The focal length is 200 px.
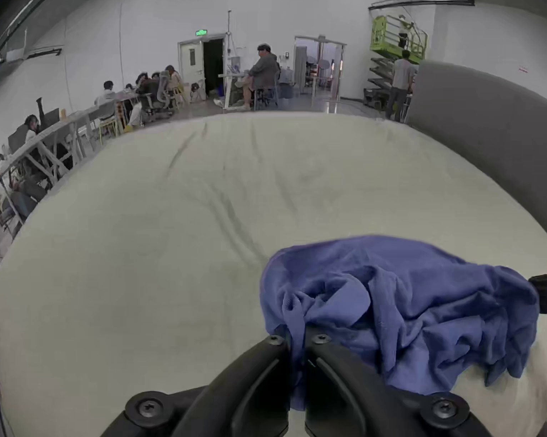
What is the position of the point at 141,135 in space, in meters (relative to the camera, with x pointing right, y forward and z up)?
(-0.679, 0.858, 0.435)

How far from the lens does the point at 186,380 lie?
146 mm

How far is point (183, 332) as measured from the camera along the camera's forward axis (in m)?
0.185

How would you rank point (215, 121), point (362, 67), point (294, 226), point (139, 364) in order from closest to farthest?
point (139, 364)
point (294, 226)
point (215, 121)
point (362, 67)

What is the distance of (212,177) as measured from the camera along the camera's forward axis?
43.6 centimetres

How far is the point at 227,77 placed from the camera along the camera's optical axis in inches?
133.02

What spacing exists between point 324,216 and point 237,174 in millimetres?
218

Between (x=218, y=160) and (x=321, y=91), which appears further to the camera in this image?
(x=321, y=91)

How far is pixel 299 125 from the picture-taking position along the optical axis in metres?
0.792

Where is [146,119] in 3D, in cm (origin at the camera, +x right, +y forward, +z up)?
(-275.2, 354.7, 216.7)

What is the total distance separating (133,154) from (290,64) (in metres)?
6.678

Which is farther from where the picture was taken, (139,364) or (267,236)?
(267,236)

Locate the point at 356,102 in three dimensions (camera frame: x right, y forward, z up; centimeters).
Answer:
(273.6, 594.8, 408.7)

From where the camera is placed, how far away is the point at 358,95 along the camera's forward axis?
20.112ft

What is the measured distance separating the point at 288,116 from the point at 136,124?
422.0 centimetres

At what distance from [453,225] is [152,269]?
0.553 metres

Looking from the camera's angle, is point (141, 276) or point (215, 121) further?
point (215, 121)

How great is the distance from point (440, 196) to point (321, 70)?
7.202m

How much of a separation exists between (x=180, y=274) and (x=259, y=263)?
107 mm

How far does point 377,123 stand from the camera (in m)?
0.992

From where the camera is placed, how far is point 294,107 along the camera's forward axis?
162.91 inches

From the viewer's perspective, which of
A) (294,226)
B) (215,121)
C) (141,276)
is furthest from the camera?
(215,121)

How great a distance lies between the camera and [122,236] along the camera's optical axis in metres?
0.299
